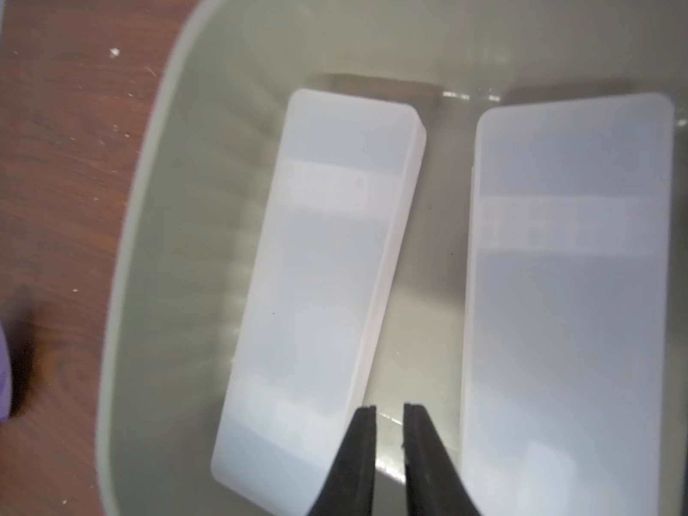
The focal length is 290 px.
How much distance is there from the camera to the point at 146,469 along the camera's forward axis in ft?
0.485

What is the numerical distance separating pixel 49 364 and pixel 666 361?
418 mm

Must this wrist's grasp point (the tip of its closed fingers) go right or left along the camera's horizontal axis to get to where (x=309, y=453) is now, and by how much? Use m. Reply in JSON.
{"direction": "left", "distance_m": 0.027}

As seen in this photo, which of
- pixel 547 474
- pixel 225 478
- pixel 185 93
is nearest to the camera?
pixel 547 474

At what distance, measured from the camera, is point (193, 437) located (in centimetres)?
16.4

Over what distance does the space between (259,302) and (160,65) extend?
0.663 ft

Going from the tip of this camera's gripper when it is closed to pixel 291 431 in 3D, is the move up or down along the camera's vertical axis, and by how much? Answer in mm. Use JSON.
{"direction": "down", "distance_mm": 30}

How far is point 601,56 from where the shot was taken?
0.108 metres

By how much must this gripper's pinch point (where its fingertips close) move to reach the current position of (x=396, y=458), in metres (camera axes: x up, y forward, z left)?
(-0.049, 0.058, -0.018)

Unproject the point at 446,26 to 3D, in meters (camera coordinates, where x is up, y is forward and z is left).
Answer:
(0.093, 0.121, -0.045)

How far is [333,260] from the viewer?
0.143m

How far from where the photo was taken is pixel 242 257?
0.583ft

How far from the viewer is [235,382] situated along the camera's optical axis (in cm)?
16.1

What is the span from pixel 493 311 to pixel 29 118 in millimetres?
416

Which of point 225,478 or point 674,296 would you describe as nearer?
point 674,296

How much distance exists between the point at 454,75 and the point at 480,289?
0.100 m

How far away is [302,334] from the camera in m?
0.147

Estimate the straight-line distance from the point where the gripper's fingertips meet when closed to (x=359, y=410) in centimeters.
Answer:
0.6

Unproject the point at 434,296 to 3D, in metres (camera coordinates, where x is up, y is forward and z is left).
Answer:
(-0.019, 0.148, -0.048)

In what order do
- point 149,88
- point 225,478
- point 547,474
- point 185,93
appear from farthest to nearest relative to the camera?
1. point 149,88
2. point 225,478
3. point 185,93
4. point 547,474

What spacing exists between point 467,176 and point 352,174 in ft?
0.194

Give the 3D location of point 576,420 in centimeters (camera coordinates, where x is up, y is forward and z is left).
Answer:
(-6.0, 10.6, -9.3)

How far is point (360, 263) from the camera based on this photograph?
0.138 meters

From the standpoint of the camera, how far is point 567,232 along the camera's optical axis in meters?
0.111

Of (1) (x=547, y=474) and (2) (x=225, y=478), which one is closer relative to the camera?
(1) (x=547, y=474)

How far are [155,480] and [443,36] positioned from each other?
23.6 centimetres

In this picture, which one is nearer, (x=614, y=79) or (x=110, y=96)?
(x=614, y=79)
